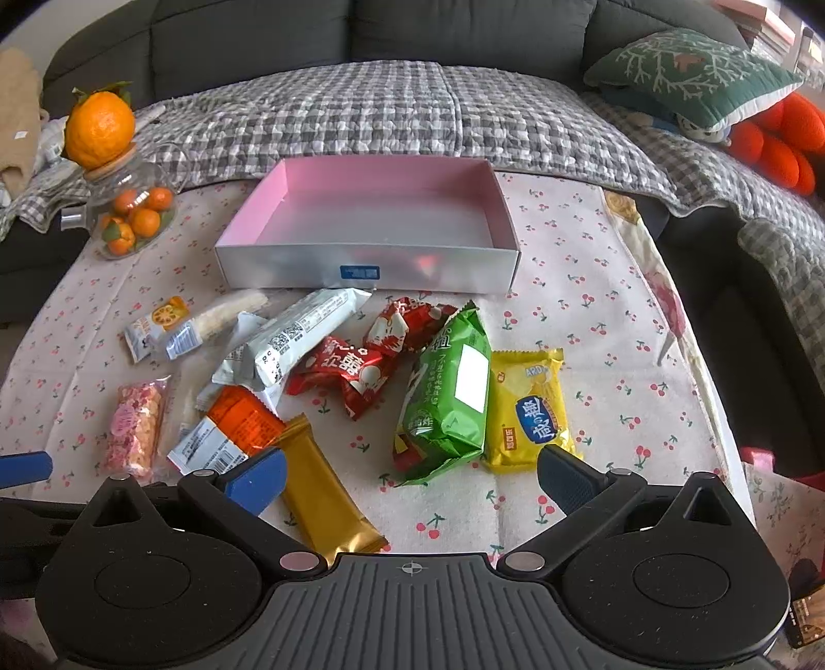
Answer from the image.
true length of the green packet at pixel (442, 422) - 3.6 in.
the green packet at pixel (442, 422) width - 1.8 in.
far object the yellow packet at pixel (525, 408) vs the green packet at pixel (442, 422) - The yellow packet.
